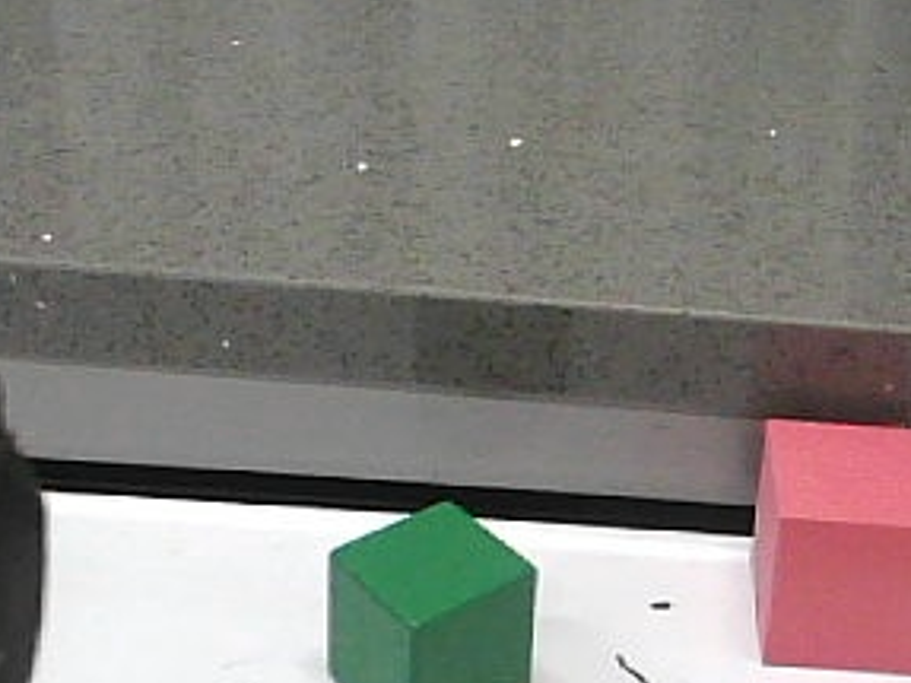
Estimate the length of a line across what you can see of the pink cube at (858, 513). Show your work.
Real size: about 8.1 cm
Edges: (848, 669), (865, 428)
Size in the image = sqrt((865 - 848)^2 + (669 - 428)^2) = 242 px
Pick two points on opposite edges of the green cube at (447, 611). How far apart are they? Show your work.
Real size: about 7.5 cm
Edges: (332, 675), (532, 566)
Size in the image = sqrt((532 - 332)^2 + (675 - 566)^2) = 228 px
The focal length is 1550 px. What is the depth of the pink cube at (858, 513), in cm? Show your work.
Depth = focal length * real size / size in the image = 1550 * 8.1 / 242 = 51.9 cm
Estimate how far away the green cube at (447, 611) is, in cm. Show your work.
Depth = focal length * real size / size in the image = 1550 * 7.5 / 228 = 51.0 cm
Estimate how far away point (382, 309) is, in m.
0.565
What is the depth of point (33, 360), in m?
0.578
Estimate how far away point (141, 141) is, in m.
0.670
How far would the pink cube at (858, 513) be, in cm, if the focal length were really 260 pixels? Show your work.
Depth = focal length * real size / size in the image = 260 * 8.1 / 242 = 8.7 cm
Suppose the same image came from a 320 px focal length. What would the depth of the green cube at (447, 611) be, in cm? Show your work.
Depth = focal length * real size / size in the image = 320 * 7.5 / 228 = 10.5 cm
